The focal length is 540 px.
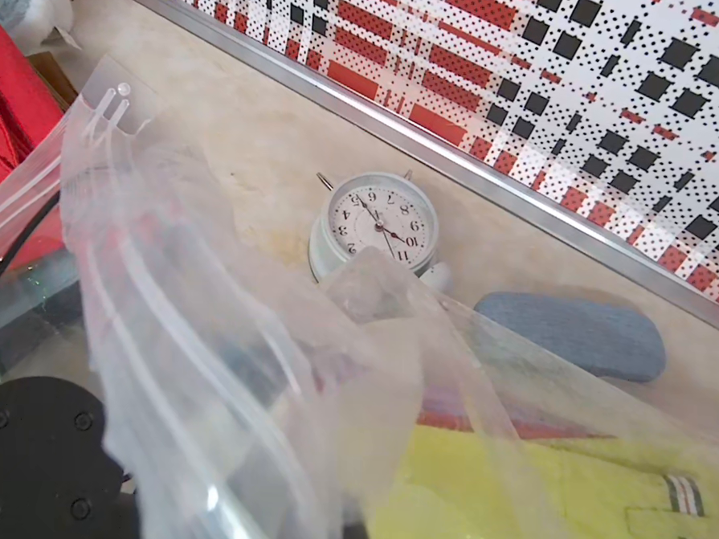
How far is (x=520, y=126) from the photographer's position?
1.868 feet

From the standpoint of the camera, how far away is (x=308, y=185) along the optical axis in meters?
0.56

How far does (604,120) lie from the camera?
20.52 inches

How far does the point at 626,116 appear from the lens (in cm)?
50.8

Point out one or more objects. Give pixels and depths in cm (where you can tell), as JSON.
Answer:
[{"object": "grey-blue oval case", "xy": [571, 336], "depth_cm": 51.2}, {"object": "white alarm clock", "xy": [378, 224], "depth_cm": 48.3}, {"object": "vacuum bag", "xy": [208, 304]}]

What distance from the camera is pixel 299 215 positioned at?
1.745ft

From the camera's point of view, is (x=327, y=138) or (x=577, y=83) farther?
(x=327, y=138)

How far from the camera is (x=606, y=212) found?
0.58 metres

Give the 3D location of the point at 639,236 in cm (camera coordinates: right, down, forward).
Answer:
(28.2, -3.3, 58.0)

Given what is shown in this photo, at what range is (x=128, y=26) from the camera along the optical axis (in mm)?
627

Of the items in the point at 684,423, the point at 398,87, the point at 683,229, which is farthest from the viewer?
the point at 398,87

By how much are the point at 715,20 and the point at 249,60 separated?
1.529 feet

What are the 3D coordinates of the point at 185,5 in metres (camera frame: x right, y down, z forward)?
(-0.231, -0.326, 0.676)

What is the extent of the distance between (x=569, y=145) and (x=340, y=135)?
235 mm

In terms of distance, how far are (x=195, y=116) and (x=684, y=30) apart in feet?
1.49

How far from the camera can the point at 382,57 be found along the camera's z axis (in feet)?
1.94

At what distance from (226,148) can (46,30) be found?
0.22 metres

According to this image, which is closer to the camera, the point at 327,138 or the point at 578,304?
the point at 578,304
